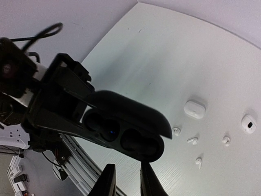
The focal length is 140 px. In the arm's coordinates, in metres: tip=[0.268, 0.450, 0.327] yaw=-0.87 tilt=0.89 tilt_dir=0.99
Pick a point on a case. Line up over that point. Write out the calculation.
Case: at (126, 126)
Where the gripper would land: (164, 154)
Gap right in the picture ≈ 0.005 m (measured in the arm's xy plane; from this camera angle, the point appears left of the landing spot)
Gap up in the picture ≈ 0.030 m
Picture right, in the arm's axes = (cos(yaw), sin(yaw)) = (cos(-0.87), sin(-0.87)) = (0.645, -0.764)
Picture up, in the arm's axes = (-sin(yaw), cos(yaw)) = (0.764, 0.645)
Move = gap right × picture right + gap up × picture up = 0.005 × (0.645, -0.764) + 0.030 × (0.764, 0.645) = (0.026, 0.016) m
Goal = tip + move = (0.268, 0.450) + (0.026, 0.016) = (0.294, 0.466) m
Distance to move = √(0.026² + 0.016²) = 0.031 m
Already lined up (within 0.02 m)? 0.031 ≥ 0.02, so no
